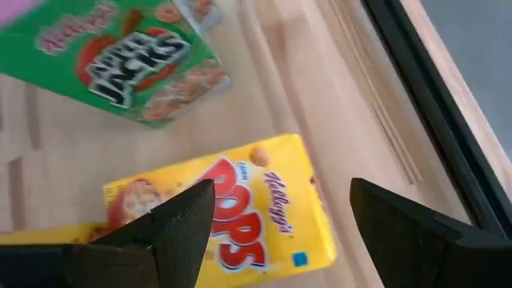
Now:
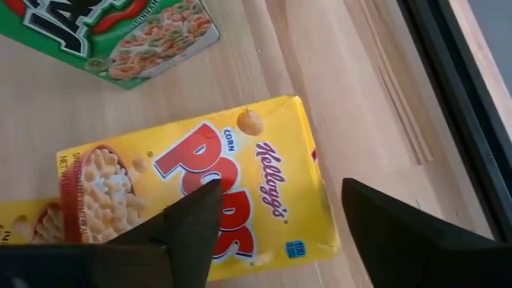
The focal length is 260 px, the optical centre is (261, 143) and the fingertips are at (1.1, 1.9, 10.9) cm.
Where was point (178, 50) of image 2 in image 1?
[197, 96]
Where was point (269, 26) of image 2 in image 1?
[272, 69]
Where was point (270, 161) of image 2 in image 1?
[276, 187]
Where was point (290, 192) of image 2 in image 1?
[294, 212]
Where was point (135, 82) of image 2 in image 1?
[163, 123]
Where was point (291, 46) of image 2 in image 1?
[292, 84]
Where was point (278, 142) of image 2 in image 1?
[282, 172]
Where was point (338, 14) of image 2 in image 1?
[333, 59]
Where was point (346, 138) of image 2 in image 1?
[343, 163]
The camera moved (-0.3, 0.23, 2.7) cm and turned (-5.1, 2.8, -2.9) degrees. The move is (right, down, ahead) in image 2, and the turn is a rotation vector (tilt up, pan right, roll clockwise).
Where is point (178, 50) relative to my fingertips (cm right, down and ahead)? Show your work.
In image 1: (197, 96)
Lens distortion: small
With the camera's turn undone = (197, 96) rotated by (5.1, -2.8, 2.9) degrees = (185, 67)
Disparity in y = 67 − 50 = 17 px
Pixels from centre = 67 − 143 = -76 px
Depth = (focal length × move down − pixels from centre × move ahead) / disparity = (260 × 0.23 − (-76) × 2.7) / 17 = (59.8 − (-205.2)) / 17 = 265 / 17 = 15.6 cm
Right of the camera = (x − centre x) × depth / focal length = (178 − 261) × 15.6 / 260 = -5.0 cm
Down from the camera = (y − centre y) × depth / focal length = (50 − 143) × 15.6 / 260 = -5.6 cm
Offset = (right, down, depth) − fingertips = (-5.0, -5.6, 15.6) − (1.1, 1.9, 10.9) = (-6.1, -7.5, 4.7) cm
Would the fingertips close on that exact spot? no
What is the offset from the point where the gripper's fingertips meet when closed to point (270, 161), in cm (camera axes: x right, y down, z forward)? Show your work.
In image 1: (276, 187)
Lens distortion: small
With the camera's turn undone = (276, 187) rotated by (5.1, -2.8, 2.9) degrees = (262, 164)
Disparity in x = 262 − 270 = -8 px, too small to triangulate
Depth by eye ≈ 10.7 cm
Right of the camera = (x − centre x) × depth / focal length = (270 − 261) × 10.7 / 260 = 0.4 cm
Down from the camera = (y − centre y) × depth / focal length = (161 − 143) × 10.7 / 260 = 0.7 cm
Offset = (right, down, depth) − fingertips = (0.4, 0.7, 10.7) − (1.1, 1.9, 10.9) = (-0.7, -1.2, -0.2) cm
Would the fingertips close on that exact spot? maybe
